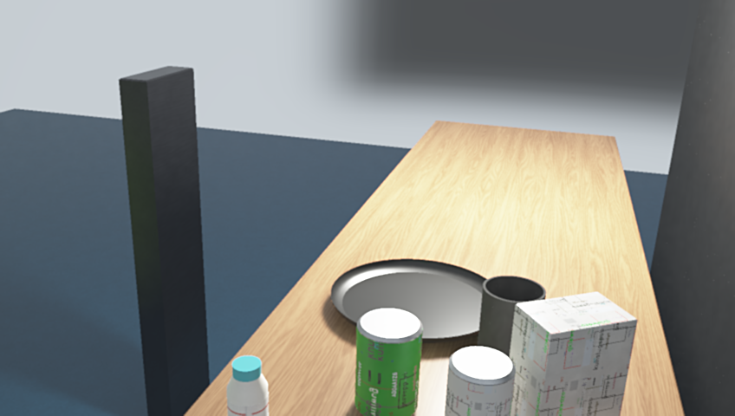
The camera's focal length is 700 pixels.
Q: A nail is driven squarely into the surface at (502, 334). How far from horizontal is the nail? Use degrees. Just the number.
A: 0
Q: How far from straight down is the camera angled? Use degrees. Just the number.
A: 70
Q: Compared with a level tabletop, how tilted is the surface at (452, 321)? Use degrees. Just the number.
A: 0
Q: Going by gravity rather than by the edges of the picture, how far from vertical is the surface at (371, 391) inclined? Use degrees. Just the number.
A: 0
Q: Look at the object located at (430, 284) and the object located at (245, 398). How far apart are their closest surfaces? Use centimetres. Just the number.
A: 22.3
